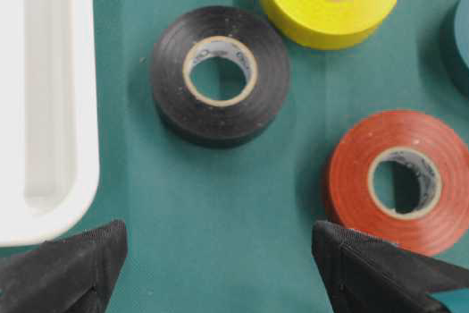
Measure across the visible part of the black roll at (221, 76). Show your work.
Real size: about 6.8 cm
Edge pixels: (151, 76), (288, 76)
Size in pixels = 288 - 151 = 137 px
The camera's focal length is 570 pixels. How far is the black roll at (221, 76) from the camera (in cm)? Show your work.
Depth = focal length * real size / size in pixels = 570 * 6.8 / 137 = 28.3 cm
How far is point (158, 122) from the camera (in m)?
0.294
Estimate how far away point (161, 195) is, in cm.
28.7
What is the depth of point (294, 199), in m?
0.291
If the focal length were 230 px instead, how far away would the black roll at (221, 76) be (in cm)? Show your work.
Depth = focal length * real size / size in pixels = 230 * 6.8 / 137 = 11.4 cm
